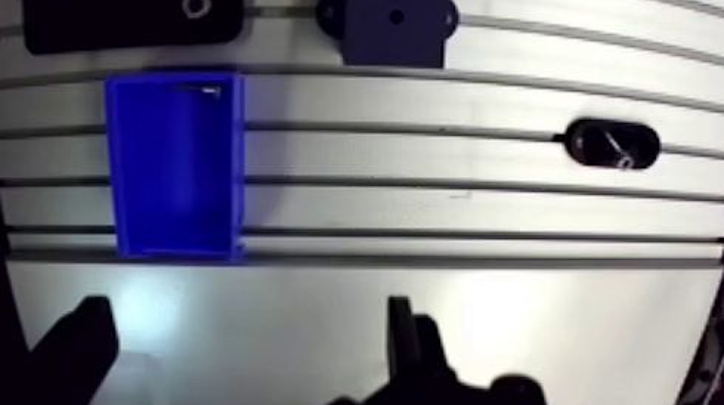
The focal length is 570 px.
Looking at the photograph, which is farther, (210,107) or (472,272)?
(472,272)

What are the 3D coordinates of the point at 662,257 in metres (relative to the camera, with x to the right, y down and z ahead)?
(0.334, 0.056, 0.563)

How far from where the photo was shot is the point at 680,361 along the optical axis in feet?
1.963

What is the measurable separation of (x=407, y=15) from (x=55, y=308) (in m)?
0.447

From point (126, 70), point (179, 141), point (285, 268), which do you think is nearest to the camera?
point (126, 70)

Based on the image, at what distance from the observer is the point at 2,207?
0.495 meters

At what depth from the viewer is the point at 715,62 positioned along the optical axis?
0.493 m

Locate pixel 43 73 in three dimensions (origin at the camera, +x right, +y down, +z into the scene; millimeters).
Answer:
(-292, -125, 455)

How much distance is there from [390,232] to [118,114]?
0.885 ft

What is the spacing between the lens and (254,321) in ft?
1.789

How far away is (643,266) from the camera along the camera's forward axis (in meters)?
0.554

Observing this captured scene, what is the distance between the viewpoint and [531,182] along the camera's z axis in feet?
1.719

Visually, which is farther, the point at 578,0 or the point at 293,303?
the point at 293,303

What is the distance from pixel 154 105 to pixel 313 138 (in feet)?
0.469

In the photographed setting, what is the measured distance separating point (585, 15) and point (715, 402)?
2.161 m

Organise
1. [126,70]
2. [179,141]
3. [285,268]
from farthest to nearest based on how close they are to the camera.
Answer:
[285,268] > [179,141] > [126,70]

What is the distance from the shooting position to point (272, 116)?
1.595ft

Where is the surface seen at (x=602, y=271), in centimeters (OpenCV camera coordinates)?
(25.0, 6.8, 54.9)

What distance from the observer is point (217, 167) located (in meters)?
0.502

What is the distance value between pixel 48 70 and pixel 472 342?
1.628ft

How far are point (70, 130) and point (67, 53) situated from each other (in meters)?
0.075

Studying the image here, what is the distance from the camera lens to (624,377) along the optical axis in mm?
601

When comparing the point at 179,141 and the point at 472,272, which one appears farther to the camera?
the point at 472,272
